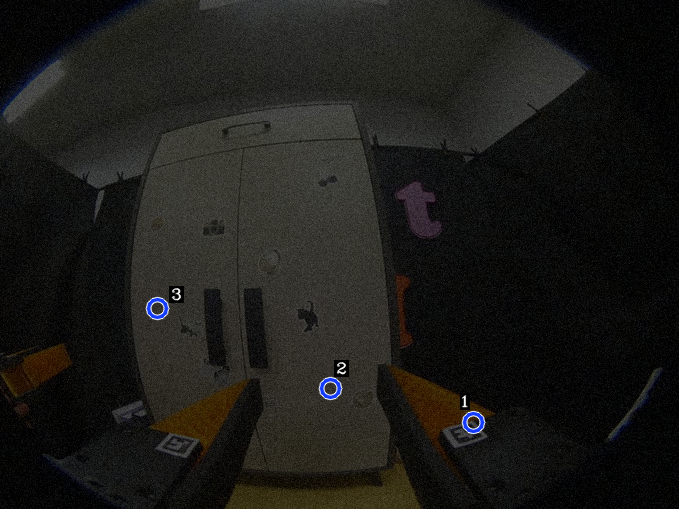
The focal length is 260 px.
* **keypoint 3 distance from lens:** 36.7 centimetres
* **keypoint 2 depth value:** 36.6 centimetres
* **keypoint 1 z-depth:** 6.6 centimetres
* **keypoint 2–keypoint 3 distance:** 36.0 centimetres
